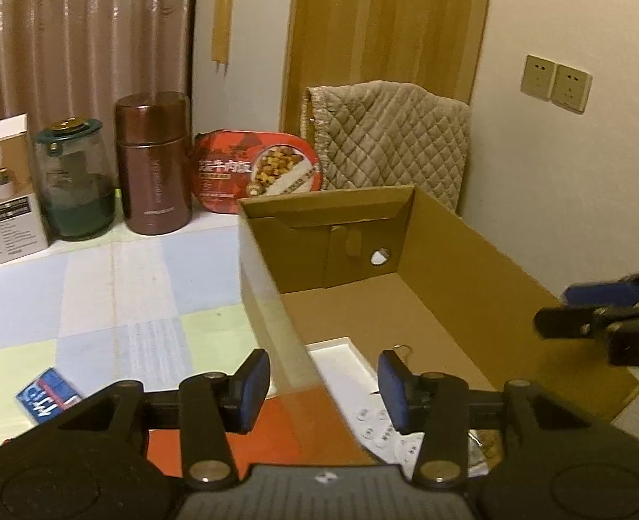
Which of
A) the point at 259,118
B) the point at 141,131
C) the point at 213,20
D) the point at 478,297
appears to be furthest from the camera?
the point at 213,20

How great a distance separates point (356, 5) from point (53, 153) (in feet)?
1.870

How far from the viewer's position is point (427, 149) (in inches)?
31.64

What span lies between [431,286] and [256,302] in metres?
0.216

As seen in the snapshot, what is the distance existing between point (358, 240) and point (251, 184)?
22.6 centimetres

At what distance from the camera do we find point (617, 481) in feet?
0.148

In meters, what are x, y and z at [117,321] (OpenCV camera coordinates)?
(-0.226, 0.068, 0.396)

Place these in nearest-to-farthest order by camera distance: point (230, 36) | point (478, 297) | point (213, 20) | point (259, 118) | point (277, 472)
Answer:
1. point (277, 472)
2. point (478, 297)
3. point (259, 118)
4. point (230, 36)
5. point (213, 20)

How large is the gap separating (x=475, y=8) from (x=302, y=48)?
0.465m

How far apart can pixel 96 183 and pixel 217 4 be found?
2.153 ft

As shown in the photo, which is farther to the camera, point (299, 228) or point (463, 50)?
point (463, 50)

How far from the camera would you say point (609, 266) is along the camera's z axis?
2.157 ft

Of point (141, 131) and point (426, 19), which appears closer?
point (141, 131)

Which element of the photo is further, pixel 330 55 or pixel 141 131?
pixel 330 55

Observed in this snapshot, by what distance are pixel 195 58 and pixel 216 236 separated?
93.5cm

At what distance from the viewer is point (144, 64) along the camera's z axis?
1.194m

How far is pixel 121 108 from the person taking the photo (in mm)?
456

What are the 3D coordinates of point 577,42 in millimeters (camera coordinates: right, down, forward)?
(531, -451, 593)

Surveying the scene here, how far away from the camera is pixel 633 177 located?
57.2 centimetres

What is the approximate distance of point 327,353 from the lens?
0.388m

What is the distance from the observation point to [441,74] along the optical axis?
80.1cm

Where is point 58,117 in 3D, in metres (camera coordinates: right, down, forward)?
(-0.921, -0.504, 1.103)

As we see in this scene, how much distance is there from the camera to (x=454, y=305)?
42.1 centimetres
